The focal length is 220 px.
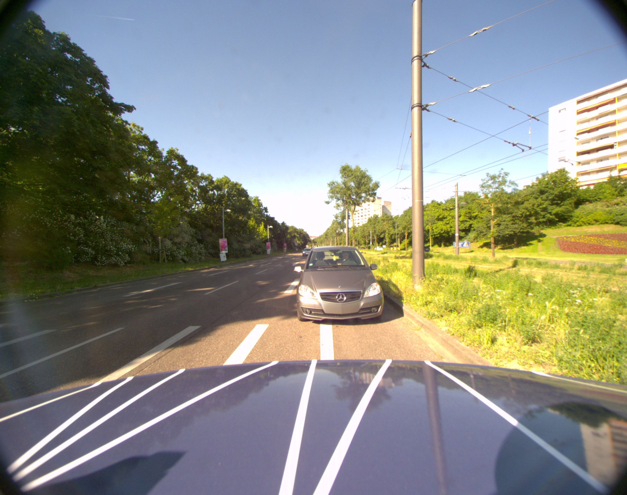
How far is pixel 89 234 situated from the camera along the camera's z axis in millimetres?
14299

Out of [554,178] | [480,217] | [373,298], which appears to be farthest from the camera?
[480,217]

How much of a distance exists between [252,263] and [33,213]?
638 inches

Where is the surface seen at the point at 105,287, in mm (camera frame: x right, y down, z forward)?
(-10036, 1782, 10567)

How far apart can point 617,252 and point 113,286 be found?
4639cm

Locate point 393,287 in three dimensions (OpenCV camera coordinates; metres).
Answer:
(2.27, 1.08, 6.32)

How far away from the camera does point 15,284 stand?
9630 mm

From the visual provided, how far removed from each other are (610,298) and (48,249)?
23.3 meters

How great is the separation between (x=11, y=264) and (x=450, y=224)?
57148mm

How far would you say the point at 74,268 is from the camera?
41.9ft

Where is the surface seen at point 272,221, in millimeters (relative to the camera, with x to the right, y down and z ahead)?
(-12174, -8256, 62976)

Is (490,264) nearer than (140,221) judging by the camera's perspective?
Yes

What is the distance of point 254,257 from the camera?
35.2 m

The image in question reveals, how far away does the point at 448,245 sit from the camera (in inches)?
1965

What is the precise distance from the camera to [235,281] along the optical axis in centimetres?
1181

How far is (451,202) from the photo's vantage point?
58195 millimetres

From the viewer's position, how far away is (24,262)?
11.5m

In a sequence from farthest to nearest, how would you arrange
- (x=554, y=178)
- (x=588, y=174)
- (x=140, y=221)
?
1. (x=588, y=174)
2. (x=554, y=178)
3. (x=140, y=221)

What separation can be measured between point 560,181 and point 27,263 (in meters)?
58.8

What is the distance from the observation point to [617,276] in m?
10.3

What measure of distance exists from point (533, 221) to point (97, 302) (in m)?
55.2

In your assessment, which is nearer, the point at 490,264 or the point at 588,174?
the point at 490,264

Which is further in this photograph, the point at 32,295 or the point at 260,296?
the point at 32,295
